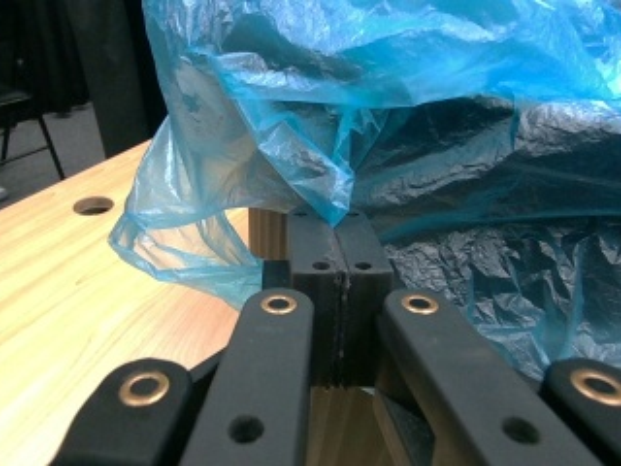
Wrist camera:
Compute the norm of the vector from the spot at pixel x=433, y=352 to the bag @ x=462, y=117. 6.8 cm.
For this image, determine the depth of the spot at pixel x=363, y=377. 9.1 cm.
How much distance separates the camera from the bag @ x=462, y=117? 10.9 cm.
